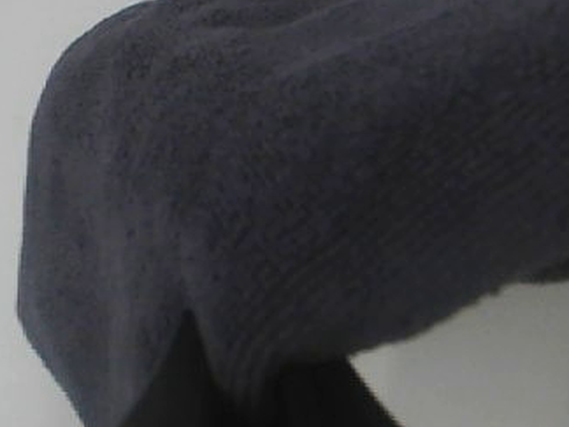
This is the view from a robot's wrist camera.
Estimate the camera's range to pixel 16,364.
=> 455 millimeters
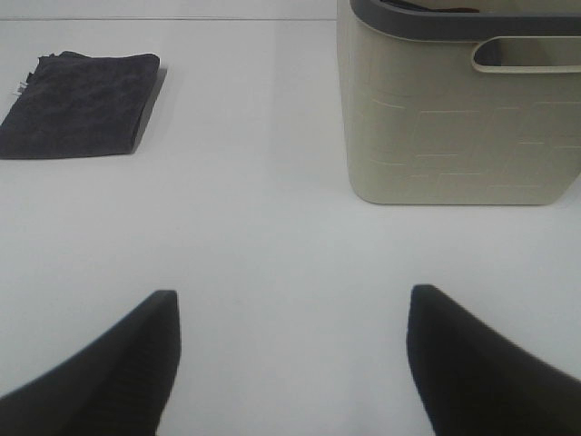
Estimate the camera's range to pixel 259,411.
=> 336 millimeters
